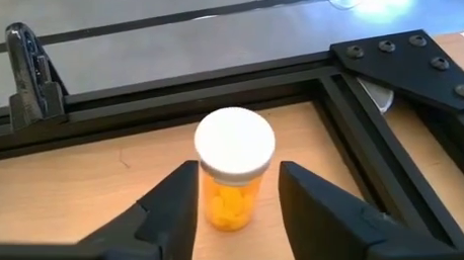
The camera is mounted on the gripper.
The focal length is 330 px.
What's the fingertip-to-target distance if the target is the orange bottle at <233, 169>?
about 1.0 cm
